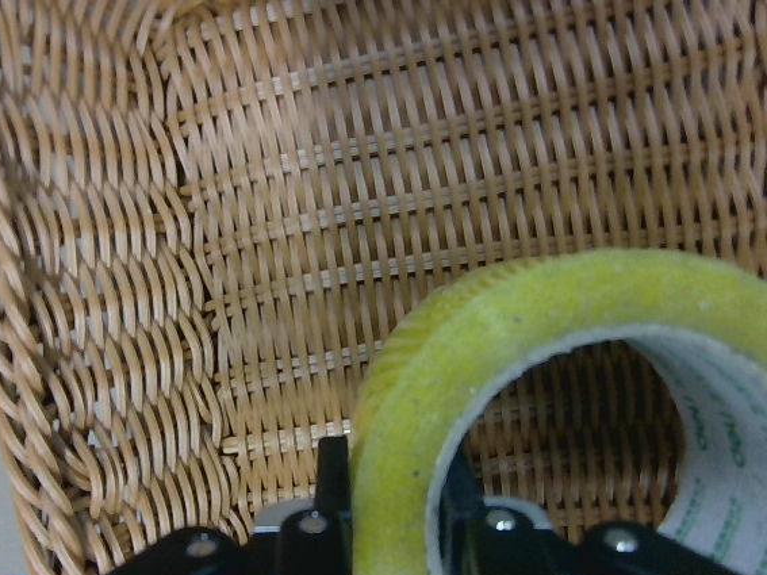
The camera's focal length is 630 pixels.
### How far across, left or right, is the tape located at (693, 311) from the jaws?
Best guess: 5.9 centimetres right.

